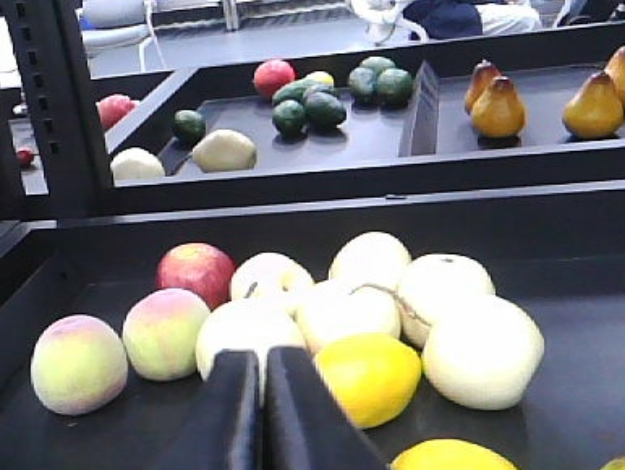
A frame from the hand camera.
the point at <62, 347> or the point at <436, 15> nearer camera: The point at <62, 347>
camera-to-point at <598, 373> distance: 24.8 inches
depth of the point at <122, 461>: 23.1 inches
